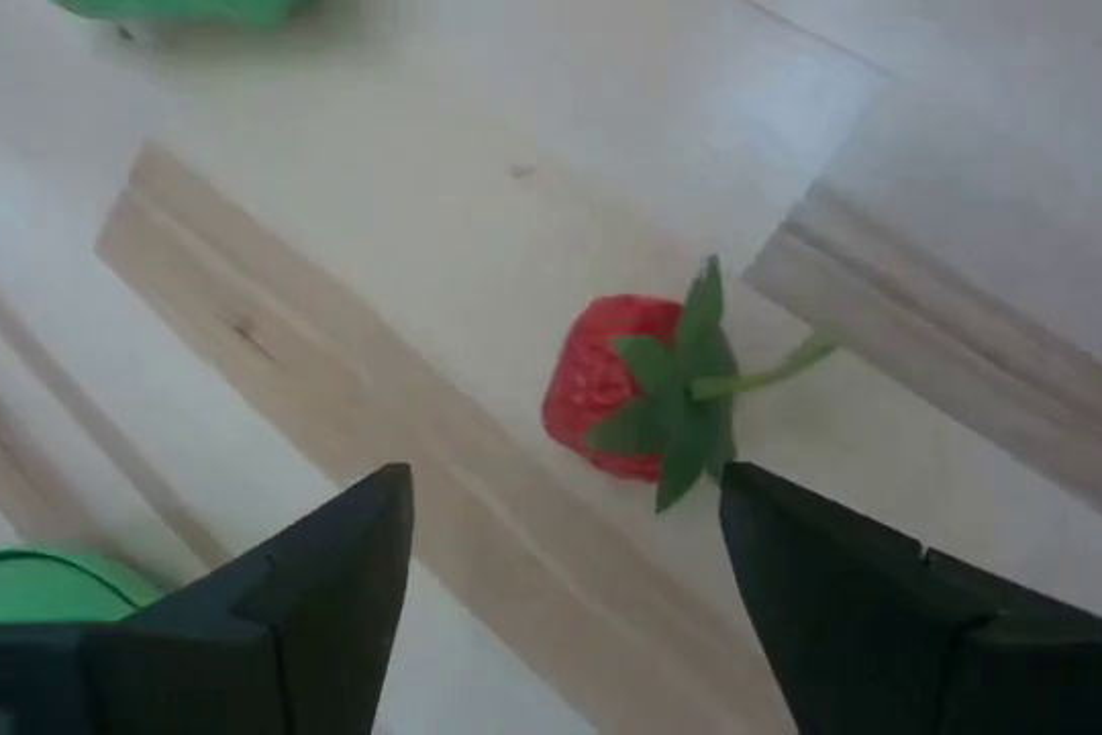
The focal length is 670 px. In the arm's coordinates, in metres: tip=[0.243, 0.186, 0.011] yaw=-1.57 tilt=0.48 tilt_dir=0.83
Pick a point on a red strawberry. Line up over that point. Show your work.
Red strawberry: at (592, 384)
Where the gripper would land: (583, 477)
Gap right in the picture ≈ 0.003 m
Gap up in the picture ≈ 0.016 m
Picture right, in the arm's axes = (cos(yaw), sin(yaw)) = (cos(-1.57), sin(-1.57)) = (0.001, -1.000)
Picture up, in the arm's axes = (-sin(yaw), cos(yaw)) = (1.000, 0.001)
Move = gap right * picture right + gap up * picture up = 0.003 * (0.001, -1.000) + 0.016 * (1.000, 0.001) = (0.016, -0.003) m
New position = tip + move = (0.243, 0.186) + (0.016, -0.003) = (0.259, 0.183) m
Distance to move = sqrt(0.016^2 + (-0.003)^2) = 0.016 m
Lined up before moving (within 0.02 m)? 0.016 < 0.02, so yes
